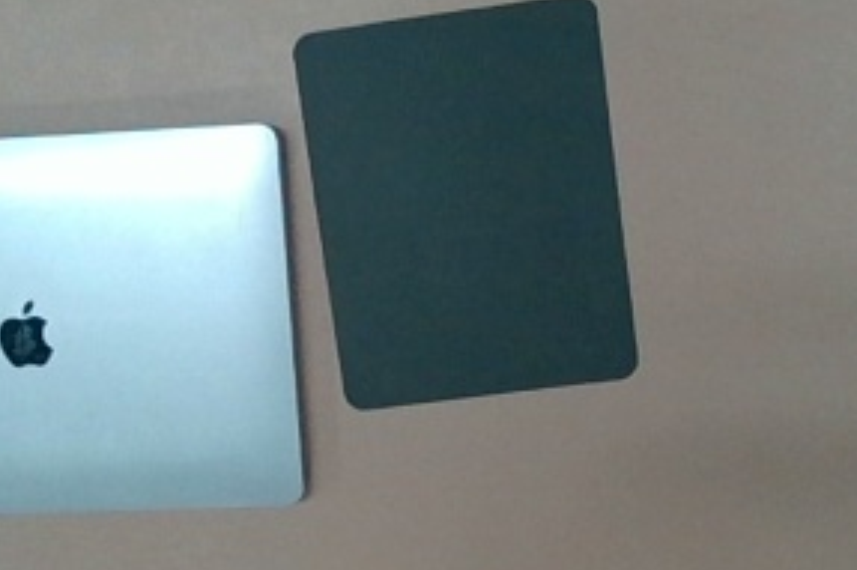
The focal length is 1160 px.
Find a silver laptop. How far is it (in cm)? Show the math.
Position in the image: (19, 323)
Endpoints: (12, 141), (32, 510)
Apparent size = sqrt((32 - 12)**2 + (510 - 141)**2) = 370 px
True size ~ 20.9 cm
Distance = focal length * true size / apparent size = 1160 * 20.9 / 370 = 65.5 cm
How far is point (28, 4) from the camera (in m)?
0.625
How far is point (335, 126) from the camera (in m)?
0.626
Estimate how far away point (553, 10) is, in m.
0.613
